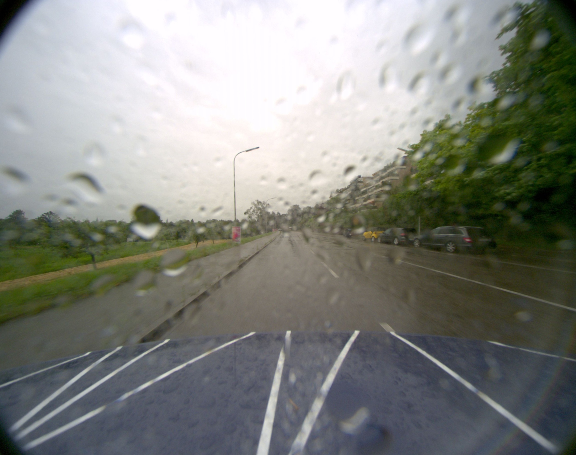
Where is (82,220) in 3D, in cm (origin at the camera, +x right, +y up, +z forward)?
(-1790, 82, 1754)

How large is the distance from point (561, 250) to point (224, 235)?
72.7m

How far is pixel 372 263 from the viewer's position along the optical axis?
29.1ft

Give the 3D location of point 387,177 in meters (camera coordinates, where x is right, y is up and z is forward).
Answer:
(25.38, 13.57, 52.34)

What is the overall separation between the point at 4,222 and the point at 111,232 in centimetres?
8110

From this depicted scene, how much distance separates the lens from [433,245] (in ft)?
41.0

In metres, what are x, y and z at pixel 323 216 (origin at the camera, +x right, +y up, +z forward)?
(11.68, 4.34, 68.76)

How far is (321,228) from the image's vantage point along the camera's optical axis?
6009 cm

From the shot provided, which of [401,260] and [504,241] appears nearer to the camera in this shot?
[401,260]

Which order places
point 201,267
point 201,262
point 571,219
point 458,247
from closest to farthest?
point 201,267, point 201,262, point 458,247, point 571,219

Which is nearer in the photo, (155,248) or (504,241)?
(504,241)

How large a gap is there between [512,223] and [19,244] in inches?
4356

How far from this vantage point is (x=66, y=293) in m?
4.31

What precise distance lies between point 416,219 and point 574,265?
12063mm

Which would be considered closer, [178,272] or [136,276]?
[136,276]

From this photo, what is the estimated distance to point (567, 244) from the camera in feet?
37.8

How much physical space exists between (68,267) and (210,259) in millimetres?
29007

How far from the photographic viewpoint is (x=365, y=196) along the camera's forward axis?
6031cm

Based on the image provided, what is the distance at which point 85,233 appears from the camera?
16264 millimetres

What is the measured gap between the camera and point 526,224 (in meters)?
14.9

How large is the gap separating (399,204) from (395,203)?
757 mm

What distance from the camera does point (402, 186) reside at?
2541cm

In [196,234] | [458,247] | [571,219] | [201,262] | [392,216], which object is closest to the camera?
[201,262]
